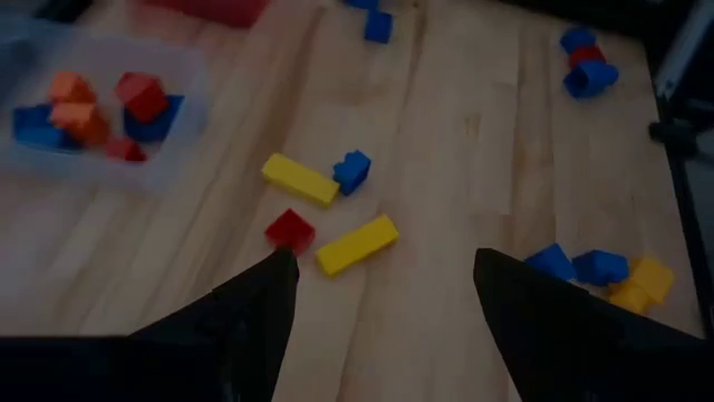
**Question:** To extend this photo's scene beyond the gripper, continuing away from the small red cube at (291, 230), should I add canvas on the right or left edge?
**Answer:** right

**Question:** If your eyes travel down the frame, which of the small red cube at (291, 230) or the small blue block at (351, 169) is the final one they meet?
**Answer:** the small red cube

